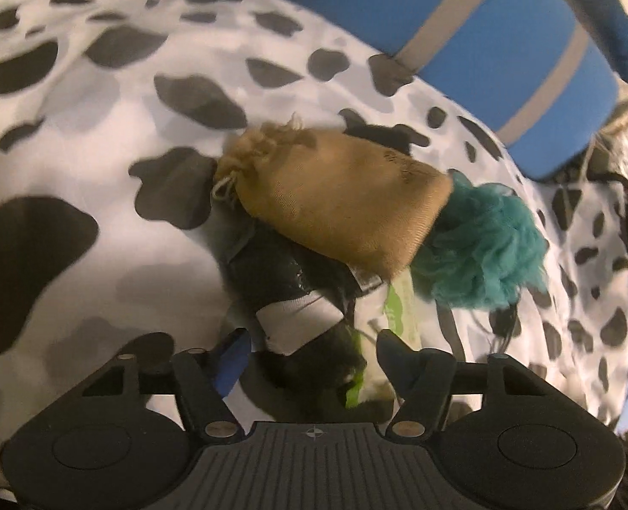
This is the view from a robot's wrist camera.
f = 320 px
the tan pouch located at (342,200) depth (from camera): 15.3 centimeters
